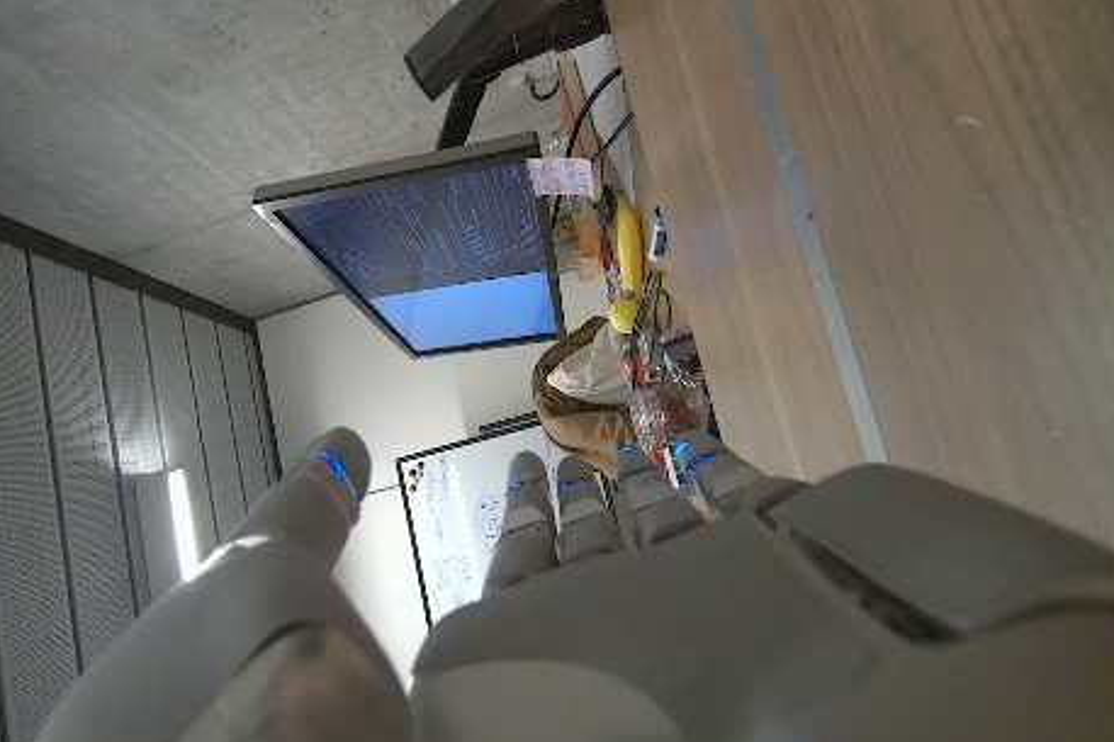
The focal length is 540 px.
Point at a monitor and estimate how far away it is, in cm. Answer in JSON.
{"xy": [424, 227], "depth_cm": 76.5}
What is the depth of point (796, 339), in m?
0.291
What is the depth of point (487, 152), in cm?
63.5
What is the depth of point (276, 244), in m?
1.972
